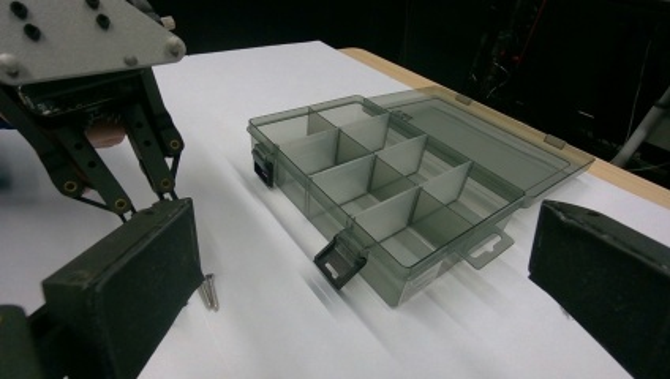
How far is point [602, 146] from me, looking through this camera? Reply in plain English.
Roughly 160.5cm.
Find the real distance, not the image one, between point [629, 196] and point [95, 179]. Reply in plain English.
About 42.8cm, straight-line.
Can you estimate how far point [389, 330] is from point [285, 281]? Reply in plain English.
They're about 7.2cm apart.
What is the depth value of point [242, 337]? Reply in plain English.
Roughly 19.2cm.
the depth at point [95, 179]? Reply in plain English.
The depth is 16.7cm.
How far away from the viewer does point [237, 196] sit? Reply in plain English.
Roughly 28.4cm from the viewpoint.
Could you estimate how much farther point [629, 196] is from the camera than point [389, 330]? Reply in plain English.
Around 12.1cm, I think.
